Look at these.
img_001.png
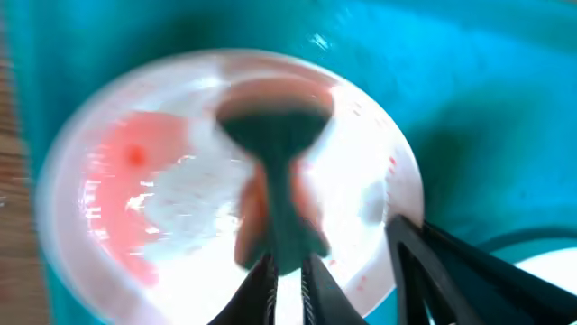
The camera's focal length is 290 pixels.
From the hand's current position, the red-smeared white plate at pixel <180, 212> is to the left.
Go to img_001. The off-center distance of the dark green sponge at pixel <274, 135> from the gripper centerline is 7 mm to the left.
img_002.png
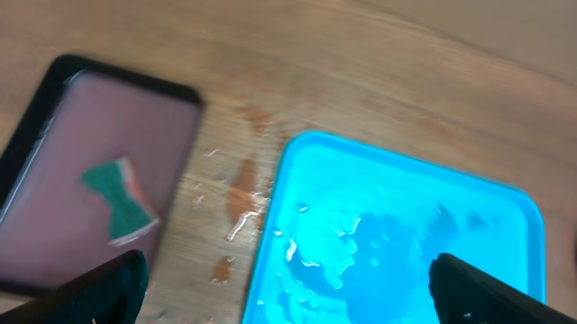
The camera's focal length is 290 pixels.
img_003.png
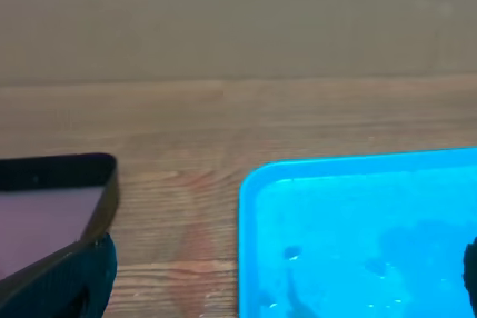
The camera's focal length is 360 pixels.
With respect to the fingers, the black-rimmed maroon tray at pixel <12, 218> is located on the left.
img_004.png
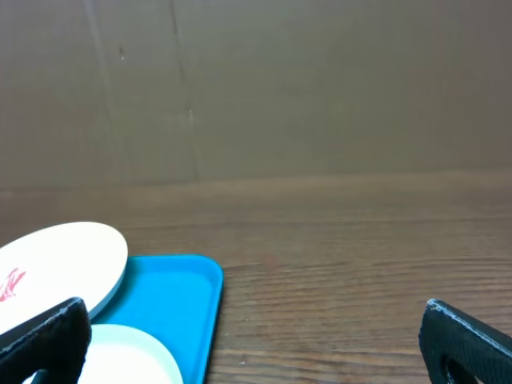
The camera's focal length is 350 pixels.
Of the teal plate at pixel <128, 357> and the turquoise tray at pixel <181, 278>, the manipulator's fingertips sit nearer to the teal plate.
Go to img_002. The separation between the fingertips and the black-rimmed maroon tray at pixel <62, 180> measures 366 mm.
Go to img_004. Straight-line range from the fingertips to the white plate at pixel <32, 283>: 401 mm.
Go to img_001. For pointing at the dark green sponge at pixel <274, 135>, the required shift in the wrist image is up.
